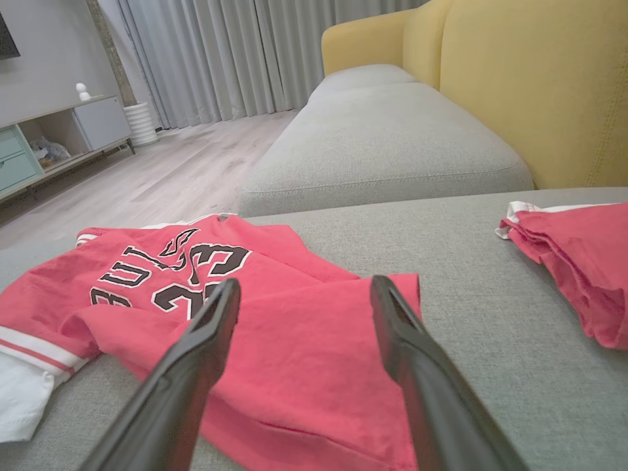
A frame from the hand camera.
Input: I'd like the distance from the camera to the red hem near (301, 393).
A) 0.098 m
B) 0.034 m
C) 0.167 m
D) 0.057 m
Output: C)
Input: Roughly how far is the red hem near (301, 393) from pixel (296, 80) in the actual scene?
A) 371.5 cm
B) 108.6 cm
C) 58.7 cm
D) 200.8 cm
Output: A)
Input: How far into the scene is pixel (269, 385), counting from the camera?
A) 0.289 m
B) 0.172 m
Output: B)
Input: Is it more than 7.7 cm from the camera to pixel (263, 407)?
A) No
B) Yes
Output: B)
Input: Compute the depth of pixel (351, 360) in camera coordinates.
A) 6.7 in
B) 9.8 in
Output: A)
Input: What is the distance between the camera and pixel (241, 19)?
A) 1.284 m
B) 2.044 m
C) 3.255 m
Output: C)
